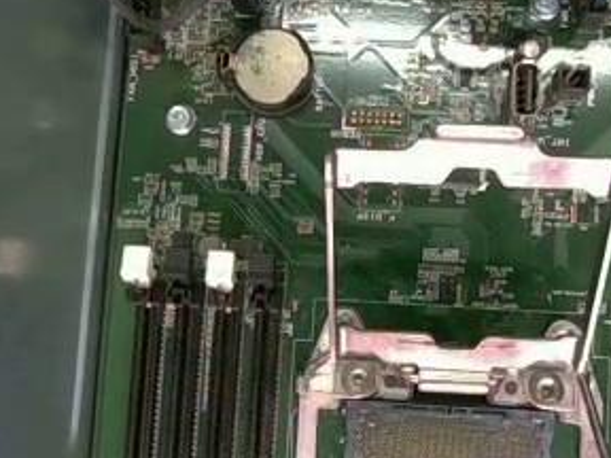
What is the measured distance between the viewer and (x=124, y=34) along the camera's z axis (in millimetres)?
228

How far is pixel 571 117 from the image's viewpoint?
8.45 inches

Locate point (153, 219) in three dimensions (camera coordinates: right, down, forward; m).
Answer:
(-0.039, -0.002, 0.224)

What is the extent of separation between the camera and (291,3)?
0.226 metres

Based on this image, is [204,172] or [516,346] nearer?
[516,346]

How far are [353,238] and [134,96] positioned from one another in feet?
0.229

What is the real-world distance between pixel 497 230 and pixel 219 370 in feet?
0.259

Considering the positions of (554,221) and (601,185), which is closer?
(601,185)

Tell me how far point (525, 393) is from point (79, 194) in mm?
120

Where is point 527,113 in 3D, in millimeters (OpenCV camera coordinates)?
(55, -29, 204)

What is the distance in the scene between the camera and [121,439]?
216 mm

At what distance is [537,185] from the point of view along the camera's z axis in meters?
0.170

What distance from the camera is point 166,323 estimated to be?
0.216 m

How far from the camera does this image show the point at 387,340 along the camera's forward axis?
0.681 ft

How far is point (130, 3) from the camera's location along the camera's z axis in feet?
0.749

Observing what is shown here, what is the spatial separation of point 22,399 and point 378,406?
0.082m
